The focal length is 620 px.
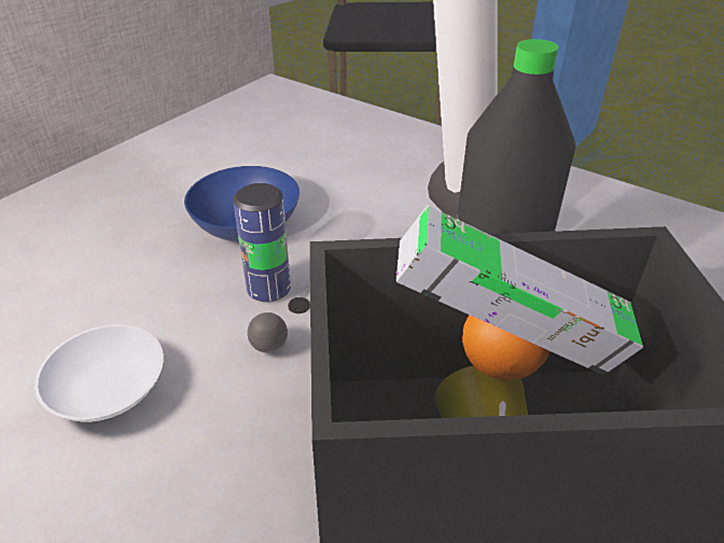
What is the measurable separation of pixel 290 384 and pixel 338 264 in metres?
0.162

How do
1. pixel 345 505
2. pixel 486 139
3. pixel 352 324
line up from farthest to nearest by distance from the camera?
pixel 352 324 → pixel 486 139 → pixel 345 505

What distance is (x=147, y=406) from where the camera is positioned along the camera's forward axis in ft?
1.968

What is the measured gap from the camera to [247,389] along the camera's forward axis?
619mm

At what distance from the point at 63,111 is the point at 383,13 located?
4.913 feet

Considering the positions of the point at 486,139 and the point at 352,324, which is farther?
the point at 352,324

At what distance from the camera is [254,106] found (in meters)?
1.132

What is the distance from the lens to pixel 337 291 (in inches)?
21.59

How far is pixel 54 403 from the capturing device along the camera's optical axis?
57.8 cm

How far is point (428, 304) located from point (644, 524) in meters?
0.232

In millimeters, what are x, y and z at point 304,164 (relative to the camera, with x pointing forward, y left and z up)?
(966, 90, 167)

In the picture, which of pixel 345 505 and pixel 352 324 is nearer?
pixel 345 505

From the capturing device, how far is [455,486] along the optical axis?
1.359 feet

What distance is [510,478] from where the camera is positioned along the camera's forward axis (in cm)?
41.2

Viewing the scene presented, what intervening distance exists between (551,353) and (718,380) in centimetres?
17.1

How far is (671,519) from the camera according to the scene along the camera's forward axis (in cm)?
45.7

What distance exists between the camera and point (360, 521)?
1.432ft

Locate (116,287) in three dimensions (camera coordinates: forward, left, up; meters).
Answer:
(0.738, 0.299, -0.019)

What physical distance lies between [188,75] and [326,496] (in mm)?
882

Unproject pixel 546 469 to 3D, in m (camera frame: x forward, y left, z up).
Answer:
(0.407, -0.117, -0.126)

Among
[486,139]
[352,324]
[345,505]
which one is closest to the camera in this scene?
[345,505]

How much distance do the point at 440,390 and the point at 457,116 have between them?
267 mm
